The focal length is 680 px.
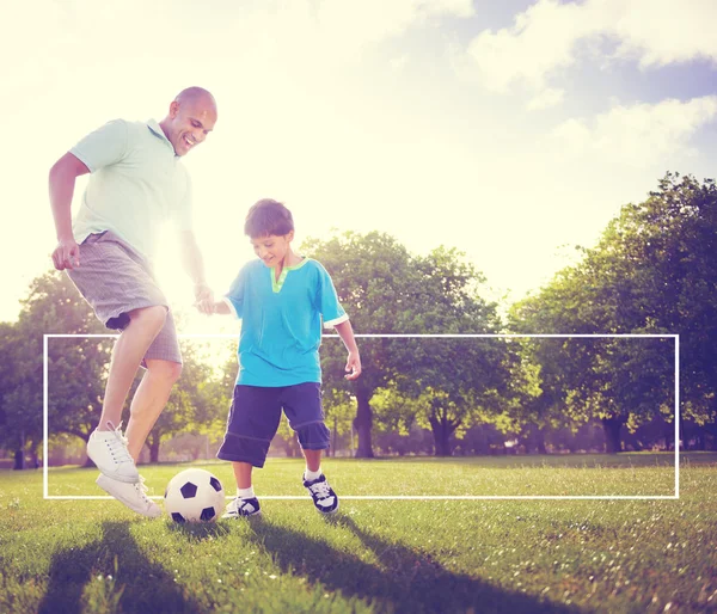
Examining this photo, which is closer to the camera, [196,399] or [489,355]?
[489,355]

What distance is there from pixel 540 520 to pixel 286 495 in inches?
171

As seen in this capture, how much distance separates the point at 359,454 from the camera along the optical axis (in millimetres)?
26359

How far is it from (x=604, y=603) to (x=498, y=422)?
24.5 metres

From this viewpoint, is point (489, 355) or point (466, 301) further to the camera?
point (466, 301)

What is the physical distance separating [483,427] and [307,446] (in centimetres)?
2607

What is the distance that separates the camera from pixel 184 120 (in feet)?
15.7

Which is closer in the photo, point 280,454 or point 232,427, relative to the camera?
point 232,427

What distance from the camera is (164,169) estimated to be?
4742 millimetres

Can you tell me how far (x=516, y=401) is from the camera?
72.1ft

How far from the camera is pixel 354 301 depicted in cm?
2702

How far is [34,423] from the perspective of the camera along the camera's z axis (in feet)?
88.3

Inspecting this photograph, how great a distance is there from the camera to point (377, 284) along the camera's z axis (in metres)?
27.0

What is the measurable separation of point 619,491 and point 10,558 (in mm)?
6074

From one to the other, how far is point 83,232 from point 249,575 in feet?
8.38

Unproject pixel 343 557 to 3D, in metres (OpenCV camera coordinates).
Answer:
(-0.07, 1.21, 3.26)

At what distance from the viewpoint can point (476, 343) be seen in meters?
22.0

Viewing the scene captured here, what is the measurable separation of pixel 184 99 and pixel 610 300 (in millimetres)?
21333

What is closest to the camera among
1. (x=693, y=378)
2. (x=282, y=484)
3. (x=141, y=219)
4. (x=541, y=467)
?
(x=141, y=219)

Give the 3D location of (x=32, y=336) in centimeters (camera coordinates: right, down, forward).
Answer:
(-1337, 120, 2778)

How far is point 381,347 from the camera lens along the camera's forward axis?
22.8 metres

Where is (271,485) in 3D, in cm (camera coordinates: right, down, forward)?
(-126, 259, 980)

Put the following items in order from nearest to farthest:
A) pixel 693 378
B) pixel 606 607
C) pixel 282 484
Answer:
1. pixel 606 607
2. pixel 282 484
3. pixel 693 378
